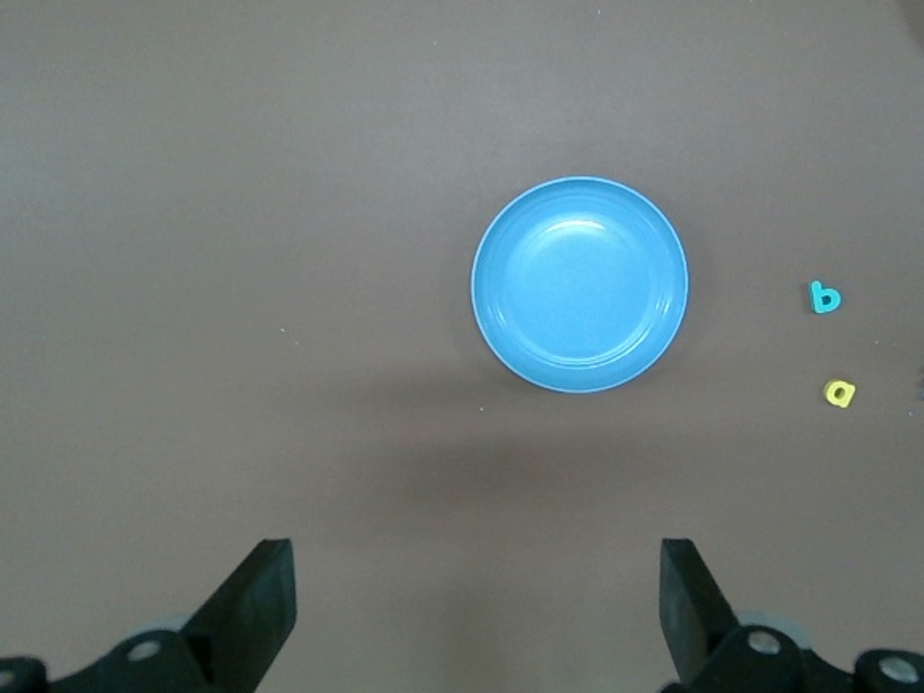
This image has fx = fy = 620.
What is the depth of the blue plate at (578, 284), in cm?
56.3
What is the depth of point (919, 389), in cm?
60.5
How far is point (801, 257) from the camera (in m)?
0.586
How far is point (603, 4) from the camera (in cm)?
55.0
